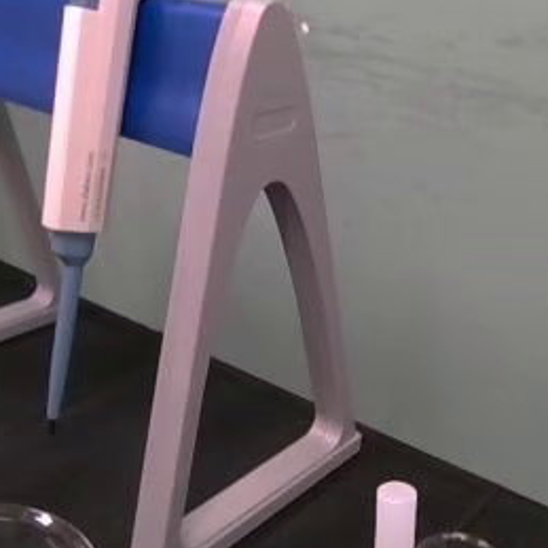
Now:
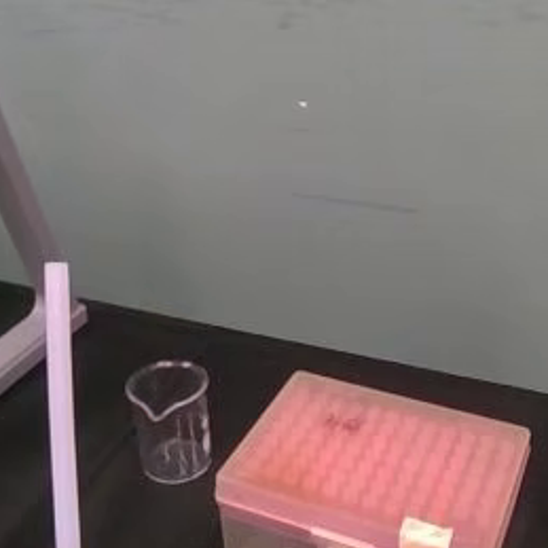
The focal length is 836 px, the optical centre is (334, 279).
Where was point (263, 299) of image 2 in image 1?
[517, 434]
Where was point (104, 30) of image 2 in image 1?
[406, 141]
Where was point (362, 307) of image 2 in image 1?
out of view
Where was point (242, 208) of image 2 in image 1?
[513, 337]
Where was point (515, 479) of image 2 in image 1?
out of view
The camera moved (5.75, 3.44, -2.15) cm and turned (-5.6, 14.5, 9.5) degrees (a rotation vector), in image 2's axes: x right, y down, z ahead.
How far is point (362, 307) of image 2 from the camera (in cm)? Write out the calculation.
Match in image 1: out of view, so can't triangulate
Depth by eye ≈ 81.1 cm
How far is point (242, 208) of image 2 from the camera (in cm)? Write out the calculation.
Match in image 1: (513, 337)
Lens distortion: small
Without the rotation = (513, 337) rotated by (5.6, -14.5, -9.5) degrees = (300, 242)
Parallax in x = 300 - 242 = 58 px
Pixels from centre = 300 - 334 = -34 px
Depth = (focal length × move right - pixels from centre × move ahead) / parallax = (836 × 5.75 - (-34) × (-2.15)) / 58 = (4807 - 73.1) / 58 = 4733.9 / 58 = 81.6 cm
